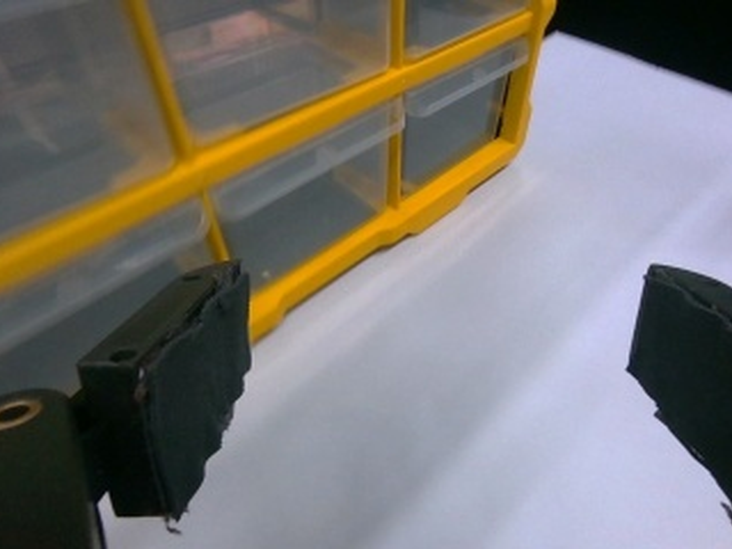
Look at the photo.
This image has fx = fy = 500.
1. Which is further into the scene, the surface at (465, 46) or the surface at (131, 277)?
surface at (465, 46)
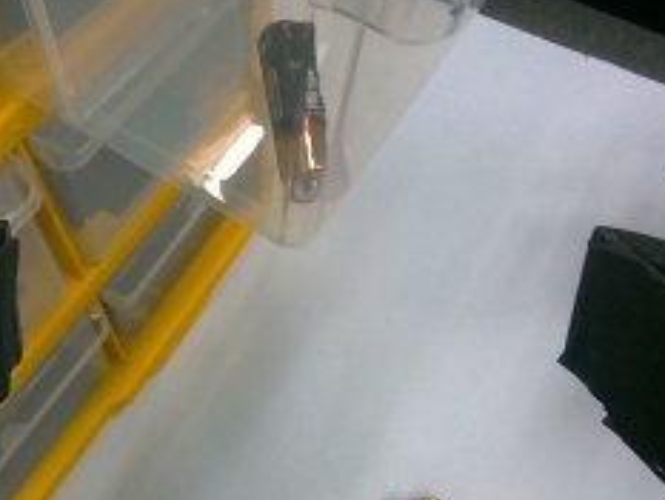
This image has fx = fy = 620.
2. Which is further into the scene, the surface at (69, 164) or the surface at (192, 298)?
surface at (192, 298)
